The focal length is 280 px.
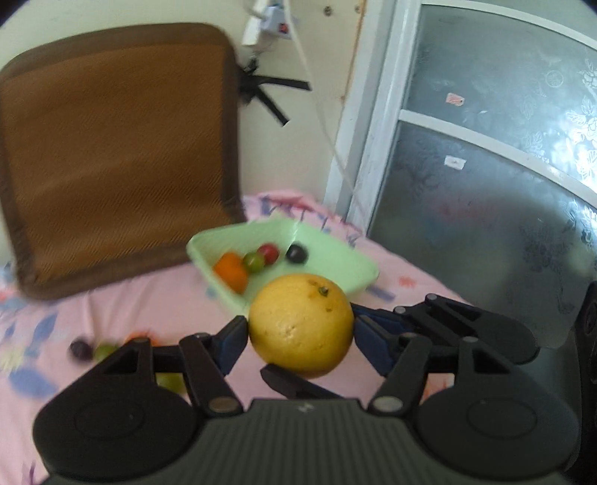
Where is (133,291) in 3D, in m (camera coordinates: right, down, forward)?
(-0.201, 0.041, 0.280)

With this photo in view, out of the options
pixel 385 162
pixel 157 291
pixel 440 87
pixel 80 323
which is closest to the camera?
pixel 80 323

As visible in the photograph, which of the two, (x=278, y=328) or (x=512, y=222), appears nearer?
(x=278, y=328)

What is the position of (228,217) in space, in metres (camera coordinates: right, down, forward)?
(-0.127, -0.065, 0.447)

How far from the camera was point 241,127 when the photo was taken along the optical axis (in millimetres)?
426

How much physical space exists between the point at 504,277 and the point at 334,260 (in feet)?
1.087

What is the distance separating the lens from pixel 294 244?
38.1cm

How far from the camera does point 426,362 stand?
3.08 inches

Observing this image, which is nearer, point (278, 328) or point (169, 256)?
point (278, 328)

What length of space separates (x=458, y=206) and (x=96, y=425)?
543mm

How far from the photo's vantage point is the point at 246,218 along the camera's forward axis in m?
0.461

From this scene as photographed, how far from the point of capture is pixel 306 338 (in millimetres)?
127

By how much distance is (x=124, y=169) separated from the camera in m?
0.306

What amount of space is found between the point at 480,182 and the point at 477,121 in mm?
111

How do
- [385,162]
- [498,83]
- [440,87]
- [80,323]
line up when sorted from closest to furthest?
[80,323] → [498,83] → [440,87] → [385,162]

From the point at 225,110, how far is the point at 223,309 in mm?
291

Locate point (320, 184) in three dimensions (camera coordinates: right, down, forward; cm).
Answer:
(3.6, -16.7, 63.4)

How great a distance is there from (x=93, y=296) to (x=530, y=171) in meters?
0.655

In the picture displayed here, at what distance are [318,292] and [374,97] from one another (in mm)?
550

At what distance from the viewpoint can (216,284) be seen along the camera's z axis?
0.239m

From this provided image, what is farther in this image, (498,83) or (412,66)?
(412,66)

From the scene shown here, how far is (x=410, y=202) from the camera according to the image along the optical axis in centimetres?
52.7

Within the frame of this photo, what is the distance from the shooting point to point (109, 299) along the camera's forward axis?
25.8cm
